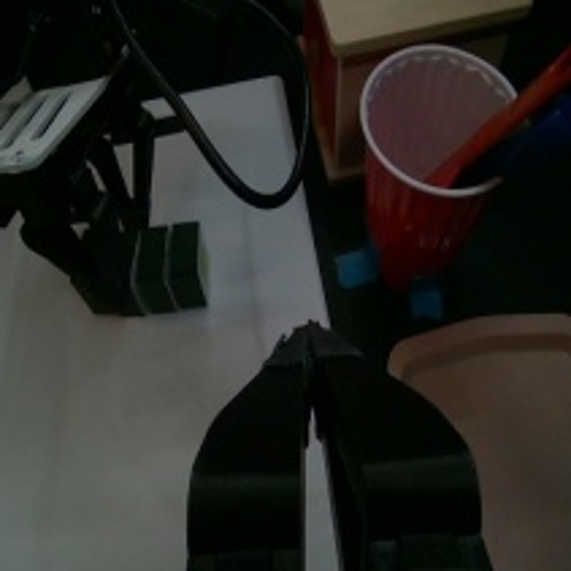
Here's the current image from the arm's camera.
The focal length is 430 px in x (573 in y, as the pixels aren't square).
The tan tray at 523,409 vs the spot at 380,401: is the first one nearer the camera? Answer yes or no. No.
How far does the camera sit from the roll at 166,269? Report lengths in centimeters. 31.1 centimeters.
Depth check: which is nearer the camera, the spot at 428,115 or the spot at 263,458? The spot at 263,458.
